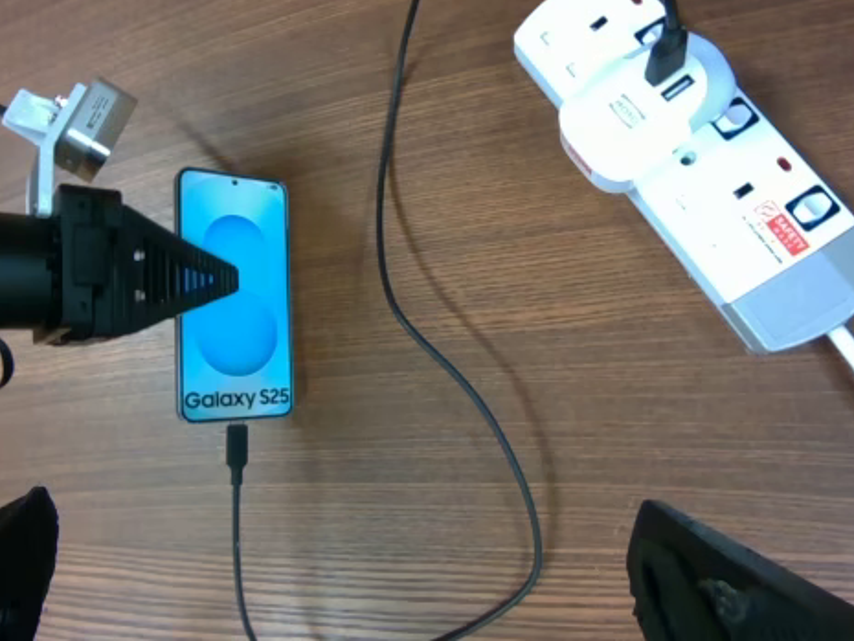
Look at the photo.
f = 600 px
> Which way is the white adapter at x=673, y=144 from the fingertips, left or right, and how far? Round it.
14 centimetres right
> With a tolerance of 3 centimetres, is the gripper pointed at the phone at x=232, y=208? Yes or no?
No
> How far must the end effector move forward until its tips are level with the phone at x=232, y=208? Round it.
28 centimetres
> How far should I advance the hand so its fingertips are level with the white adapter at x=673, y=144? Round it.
20 centimetres
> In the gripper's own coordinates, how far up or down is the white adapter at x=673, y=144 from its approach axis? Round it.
3 centimetres up
